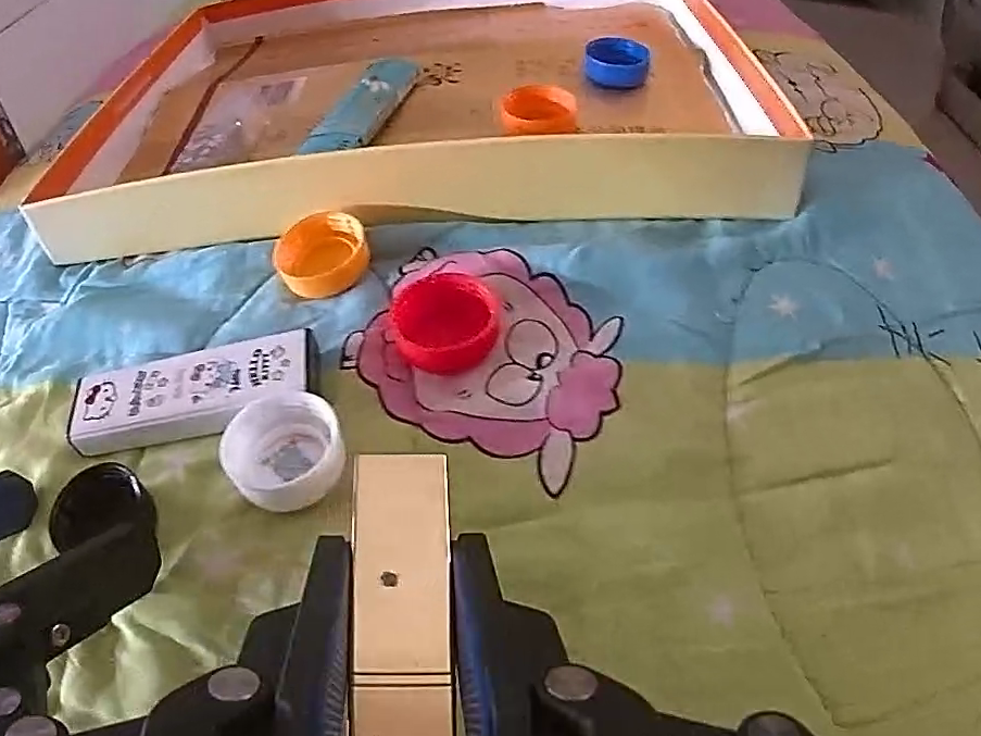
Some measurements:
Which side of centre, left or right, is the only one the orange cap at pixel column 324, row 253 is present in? left
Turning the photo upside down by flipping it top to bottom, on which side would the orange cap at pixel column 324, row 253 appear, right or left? left
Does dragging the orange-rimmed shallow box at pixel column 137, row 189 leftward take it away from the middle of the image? yes
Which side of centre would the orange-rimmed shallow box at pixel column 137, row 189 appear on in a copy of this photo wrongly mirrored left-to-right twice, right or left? left
